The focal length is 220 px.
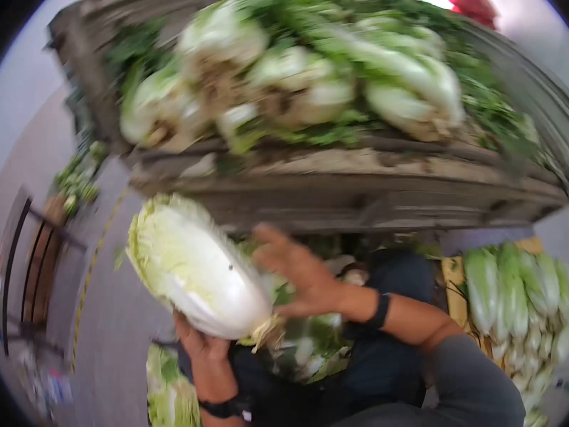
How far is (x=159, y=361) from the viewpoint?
59.7 cm

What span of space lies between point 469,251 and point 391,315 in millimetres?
477

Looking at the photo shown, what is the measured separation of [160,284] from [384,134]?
0.409 m

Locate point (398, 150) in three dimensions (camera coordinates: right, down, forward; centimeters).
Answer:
(18.7, -10.7, 31.8)

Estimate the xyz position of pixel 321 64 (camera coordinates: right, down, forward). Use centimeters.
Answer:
(5.1, -21.8, 26.2)

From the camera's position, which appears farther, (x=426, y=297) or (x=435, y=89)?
(x=426, y=297)

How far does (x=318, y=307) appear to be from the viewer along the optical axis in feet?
0.950

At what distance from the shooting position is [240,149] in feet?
0.928

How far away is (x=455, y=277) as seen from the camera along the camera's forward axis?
1.574 feet

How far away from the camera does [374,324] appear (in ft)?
0.944

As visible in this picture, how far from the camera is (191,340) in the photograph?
0.834ft

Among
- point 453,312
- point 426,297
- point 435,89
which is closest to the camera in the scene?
point 435,89

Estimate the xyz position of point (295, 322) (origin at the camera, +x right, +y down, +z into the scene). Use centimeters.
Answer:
(3.4, 38.7, 70.8)

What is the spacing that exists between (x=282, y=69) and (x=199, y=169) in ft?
0.641

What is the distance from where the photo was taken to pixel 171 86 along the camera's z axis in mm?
245

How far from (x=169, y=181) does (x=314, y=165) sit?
239 millimetres

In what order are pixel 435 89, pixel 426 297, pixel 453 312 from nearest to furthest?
1. pixel 435 89
2. pixel 453 312
3. pixel 426 297

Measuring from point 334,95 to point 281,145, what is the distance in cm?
11.6

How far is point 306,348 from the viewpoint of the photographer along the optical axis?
659mm

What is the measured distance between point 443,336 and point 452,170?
0.950 feet

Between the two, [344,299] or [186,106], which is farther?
[344,299]

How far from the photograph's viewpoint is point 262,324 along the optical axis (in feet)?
0.795
